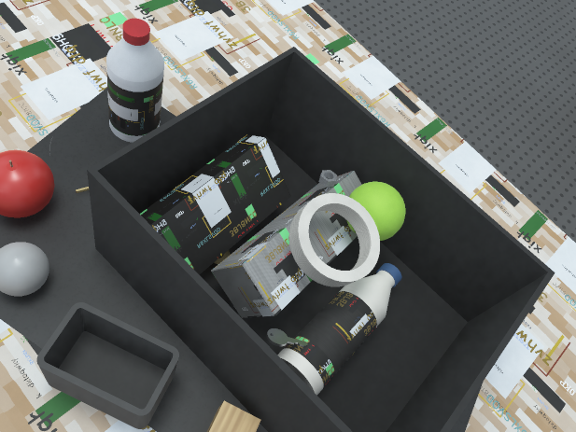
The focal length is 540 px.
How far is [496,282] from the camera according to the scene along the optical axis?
2.140 feet

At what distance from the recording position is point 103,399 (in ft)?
1.675

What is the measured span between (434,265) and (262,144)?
0.904 feet

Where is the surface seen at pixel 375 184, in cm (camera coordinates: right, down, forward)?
(10.3, -3.7, 63.4)

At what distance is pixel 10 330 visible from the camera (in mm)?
586

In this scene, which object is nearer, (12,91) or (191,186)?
(191,186)

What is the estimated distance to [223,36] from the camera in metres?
0.886

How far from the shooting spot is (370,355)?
2.203 ft

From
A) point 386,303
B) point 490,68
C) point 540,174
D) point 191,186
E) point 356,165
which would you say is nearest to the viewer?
point 191,186

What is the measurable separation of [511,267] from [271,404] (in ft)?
1.027

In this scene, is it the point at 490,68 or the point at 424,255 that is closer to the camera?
the point at 424,255

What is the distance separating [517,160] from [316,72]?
5.177ft

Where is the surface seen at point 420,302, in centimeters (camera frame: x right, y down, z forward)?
(17.8, 11.6, 72.7)

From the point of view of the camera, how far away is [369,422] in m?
0.630

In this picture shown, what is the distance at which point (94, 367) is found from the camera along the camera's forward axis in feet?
1.921

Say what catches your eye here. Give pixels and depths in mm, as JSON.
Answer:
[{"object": "bin", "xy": [108, 365], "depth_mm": 590}, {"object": "bottle", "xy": [341, 327], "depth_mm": 613}, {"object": "box", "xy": [219, 202], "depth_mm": 627}]

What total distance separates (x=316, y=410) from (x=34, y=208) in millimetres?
392

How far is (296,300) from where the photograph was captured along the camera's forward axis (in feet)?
2.241
